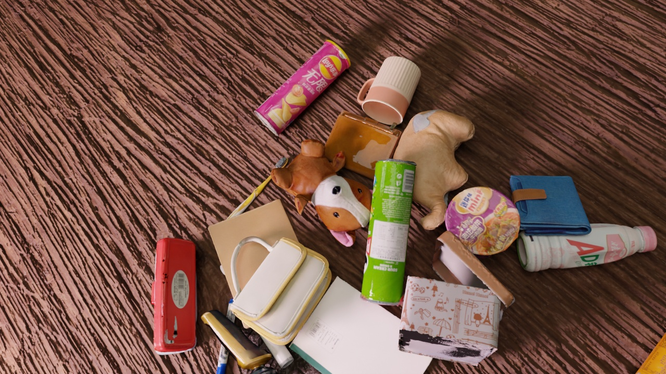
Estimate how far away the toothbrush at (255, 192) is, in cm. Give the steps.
Edges: (287, 158), (233, 217)
True span parallel to the image plane ~ 15.8 cm
Span in pixels = sqrt((287 - 233)**2 + (217 - 158)**2) = 80 px
Focal length ~ 480 px
Depth = focal length * true span / span in pixels = 480 * 15.8 / 80 = 94.8 cm
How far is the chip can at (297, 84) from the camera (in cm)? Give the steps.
Edges: (265, 125), (342, 49)
True span parallel to the image plane ~ 22.0 cm
Span in pixels = sqrt((342 - 265)**2 + (125 - 49)**2) = 108 px
Depth = focal length * true span / span in pixels = 480 * 22.0 / 108 = 97.8 cm
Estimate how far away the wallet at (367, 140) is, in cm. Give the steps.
Edges: (331, 131), (391, 157)
True span parallel to the image plane ~ 12.5 cm
Span in pixels = sqrt((391 - 331)**2 + (157 - 131)**2) = 65 px
Depth = focal length * true span / span in pixels = 480 * 12.5 / 65 = 92.3 cm
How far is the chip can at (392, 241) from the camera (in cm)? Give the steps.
Edges: (396, 160), (381, 304)
True span parallel to the image plane ~ 24.2 cm
Span in pixels = sqrt((396 - 381)**2 + (304 - 160)**2) = 145 px
Depth = focal length * true span / span in pixels = 480 * 24.2 / 145 = 80.1 cm
